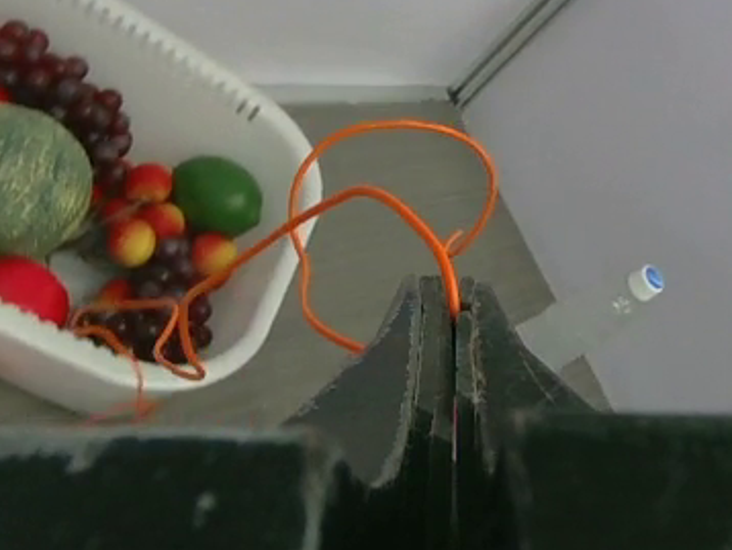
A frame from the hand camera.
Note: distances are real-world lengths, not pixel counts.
(1) How far is the spot at (618,13) to the spot at (626,546)? No need to be exact.
Solution: 1010 mm
(2) Estimate how far the spot at (630,5) lies from the spot at (270,411) in the physical scene. No need to be exact.
Solution: 629 mm
(3) distance from the spot at (636,369) to the spot at (669,154)? No need to be exact.
Solution: 276 mm
(4) Which one is closer to the lens, the spot at (618,13) or the spot at (270,411), in this image?
Solution: the spot at (270,411)
(5) what is distance of the spot at (626,546) to the camera
No need to be exact.
Solution: 32 mm
